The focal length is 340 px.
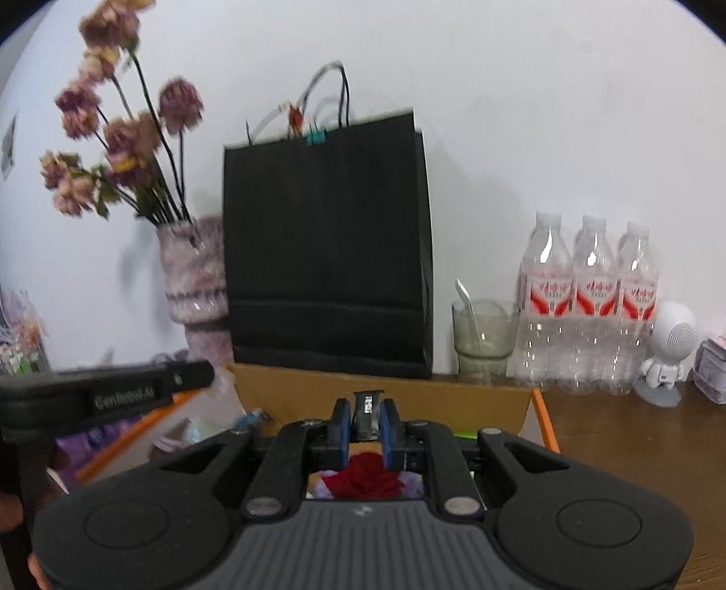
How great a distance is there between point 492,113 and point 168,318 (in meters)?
0.712

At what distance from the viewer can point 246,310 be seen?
41.8cm

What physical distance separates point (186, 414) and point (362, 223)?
0.267 meters

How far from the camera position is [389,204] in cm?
32.0

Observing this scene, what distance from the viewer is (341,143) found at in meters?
0.328

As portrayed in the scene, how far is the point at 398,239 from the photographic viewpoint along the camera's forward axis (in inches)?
12.89

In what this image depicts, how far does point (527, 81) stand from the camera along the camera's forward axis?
31.3cm

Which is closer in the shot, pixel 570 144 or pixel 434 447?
pixel 434 447

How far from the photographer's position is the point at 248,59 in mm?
406

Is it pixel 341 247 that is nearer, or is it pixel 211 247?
pixel 341 247

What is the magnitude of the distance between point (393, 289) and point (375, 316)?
3.8 cm

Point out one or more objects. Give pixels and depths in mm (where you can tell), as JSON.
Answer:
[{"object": "water bottles", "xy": [590, 291]}, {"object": "tabletop", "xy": [635, 436], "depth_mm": 281}, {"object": "small black rectangular block", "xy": [365, 415]}, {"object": "red fabric flower", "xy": [365, 481], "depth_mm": 227}]

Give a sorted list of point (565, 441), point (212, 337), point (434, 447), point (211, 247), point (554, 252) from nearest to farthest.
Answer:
1. point (434, 447)
2. point (565, 441)
3. point (554, 252)
4. point (211, 247)
5. point (212, 337)

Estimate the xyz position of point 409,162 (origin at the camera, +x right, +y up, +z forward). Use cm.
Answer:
(4.3, 15.9, 29.6)

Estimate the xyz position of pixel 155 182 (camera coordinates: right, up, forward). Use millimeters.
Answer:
(-281, 194, 359)

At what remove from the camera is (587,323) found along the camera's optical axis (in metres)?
0.350

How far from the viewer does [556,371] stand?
1.302 ft

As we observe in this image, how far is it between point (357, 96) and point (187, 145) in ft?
1.104
